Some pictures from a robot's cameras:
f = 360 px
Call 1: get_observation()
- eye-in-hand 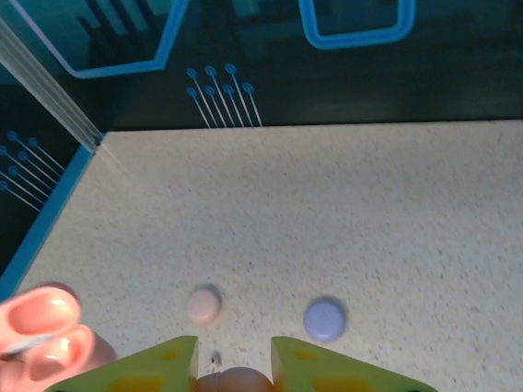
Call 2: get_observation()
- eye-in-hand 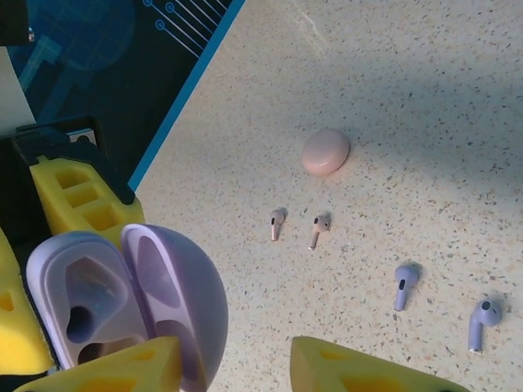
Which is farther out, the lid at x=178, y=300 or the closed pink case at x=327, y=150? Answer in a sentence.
I'd go with the closed pink case.
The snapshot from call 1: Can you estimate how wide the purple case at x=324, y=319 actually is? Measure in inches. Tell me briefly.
1.9 inches wide.
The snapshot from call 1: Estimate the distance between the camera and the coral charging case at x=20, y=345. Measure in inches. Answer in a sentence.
The depth is 5.8 inches.
